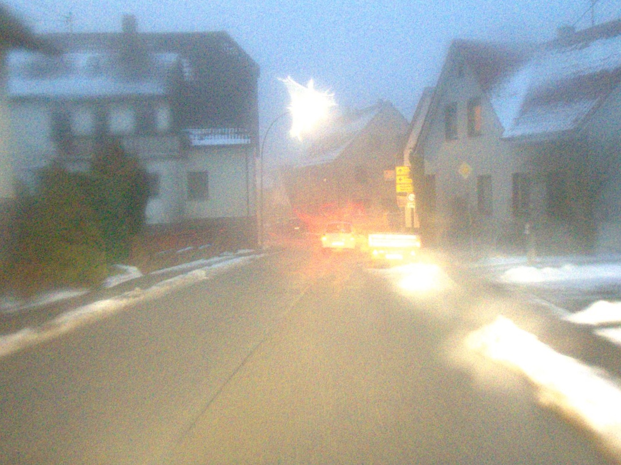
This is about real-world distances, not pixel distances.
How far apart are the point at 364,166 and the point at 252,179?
1413 centimetres

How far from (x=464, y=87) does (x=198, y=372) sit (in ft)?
83.1

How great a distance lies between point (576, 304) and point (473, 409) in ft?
23.7

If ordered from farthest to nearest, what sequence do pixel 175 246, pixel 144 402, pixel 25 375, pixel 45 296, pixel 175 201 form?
1. pixel 175 201
2. pixel 175 246
3. pixel 45 296
4. pixel 25 375
5. pixel 144 402

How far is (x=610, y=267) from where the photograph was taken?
1762 cm

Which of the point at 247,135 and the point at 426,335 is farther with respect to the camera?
the point at 247,135

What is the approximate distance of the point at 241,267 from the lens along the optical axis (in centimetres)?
2457

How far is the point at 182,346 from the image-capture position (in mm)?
9388

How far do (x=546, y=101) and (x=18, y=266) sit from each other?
745 inches

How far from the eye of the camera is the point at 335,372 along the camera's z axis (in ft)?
25.3

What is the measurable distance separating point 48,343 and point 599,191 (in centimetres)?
1877

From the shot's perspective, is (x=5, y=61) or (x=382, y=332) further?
(x=5, y=61)

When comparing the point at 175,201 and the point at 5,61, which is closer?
the point at 5,61

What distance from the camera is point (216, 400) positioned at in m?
6.56

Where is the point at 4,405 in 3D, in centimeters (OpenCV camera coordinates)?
(-255, 138, 645)

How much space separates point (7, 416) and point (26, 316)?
5970mm

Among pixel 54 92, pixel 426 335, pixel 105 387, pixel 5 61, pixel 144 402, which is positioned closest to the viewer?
pixel 144 402

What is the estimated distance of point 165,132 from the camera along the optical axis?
34.9 m

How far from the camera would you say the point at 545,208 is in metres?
24.5

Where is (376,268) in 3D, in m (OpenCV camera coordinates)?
(2.15, 1.13, 24.67)

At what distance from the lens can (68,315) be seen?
11520 millimetres

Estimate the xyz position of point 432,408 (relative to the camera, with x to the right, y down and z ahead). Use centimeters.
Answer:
(101, 140, 628)

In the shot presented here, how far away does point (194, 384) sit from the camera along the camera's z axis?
23.3ft
